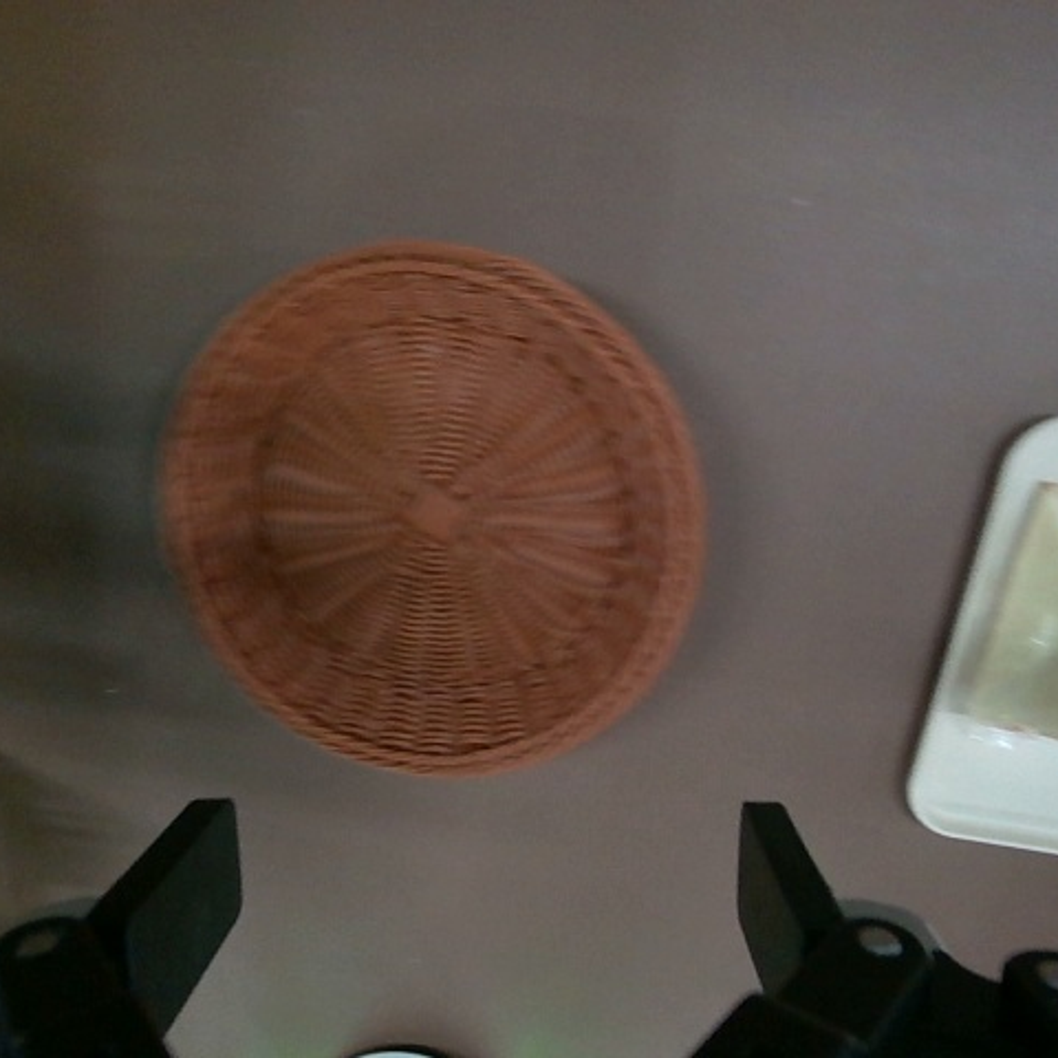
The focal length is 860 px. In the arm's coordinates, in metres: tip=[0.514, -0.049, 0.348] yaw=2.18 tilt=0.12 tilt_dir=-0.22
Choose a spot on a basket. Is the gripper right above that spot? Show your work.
Basket: at (433, 497)
Going straight down, the gripper lands at: (585, 488)
Gap right in the image ≈ -0.089 m
Gap up in the image ≈ -0.006 m
Image right, in the arm's axes = (cos(yaw), sin(yaw)) = (cos(2.18), sin(2.18)) = (-0.572, 0.820)
Image up, in the arm's axes = (-sin(yaw), cos(yaw)) = (-0.820, -0.572)
Move = gap right * image right + gap up * image up = -0.089 * (-0.572, 0.820) + (-0.006) * (-0.820, -0.572) = (0.056, -0.070) m
Goal = tip + move = (0.514, -0.049) + (0.056, -0.070) = (0.570, -0.119) m
Length of the move = sqrt(0.056^2 + (-0.070)^2) = 0.090 m
Lined up (within 0.02 m)? 0.090 >= 0.02, so no
